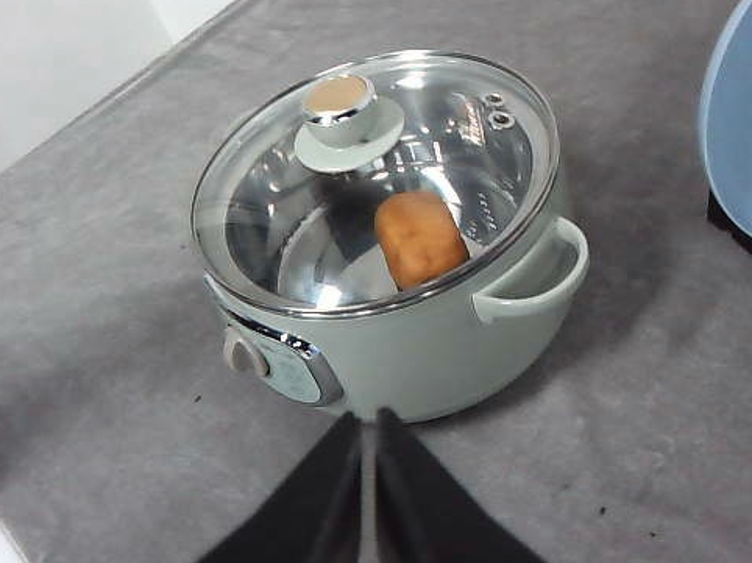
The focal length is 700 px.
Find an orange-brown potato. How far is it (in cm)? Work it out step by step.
Pixel: (418, 237)
Endpoints: (383, 251), (452, 219)
Span in the image = sqrt((452 - 383)**2 + (251 - 219)**2) = 76 px
True span ~ 5.0 cm
Depth = focal length * true span / span in the image = 700 * 5.0 / 76 = 46.1 cm
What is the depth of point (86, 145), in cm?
83.3
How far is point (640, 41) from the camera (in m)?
0.68
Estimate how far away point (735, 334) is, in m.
0.45
